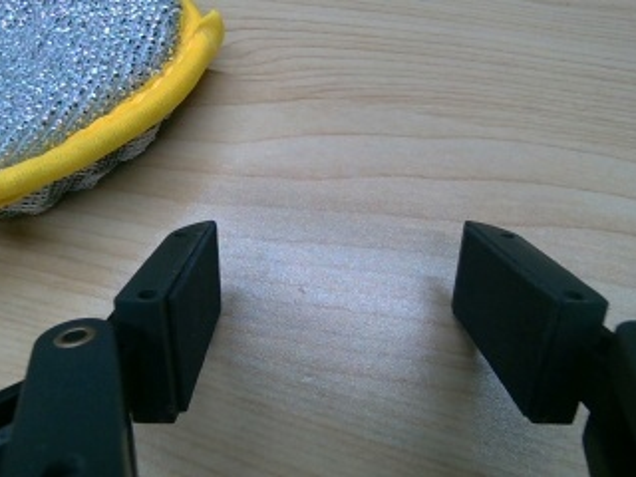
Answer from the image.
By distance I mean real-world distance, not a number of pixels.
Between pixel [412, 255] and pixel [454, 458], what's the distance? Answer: 5 cm
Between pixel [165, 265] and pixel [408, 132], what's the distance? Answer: 9 cm
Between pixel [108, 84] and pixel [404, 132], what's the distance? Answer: 9 cm
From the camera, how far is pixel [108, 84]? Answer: 11 cm
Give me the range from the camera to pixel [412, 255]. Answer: 12 cm
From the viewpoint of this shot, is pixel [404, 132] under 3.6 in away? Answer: nope
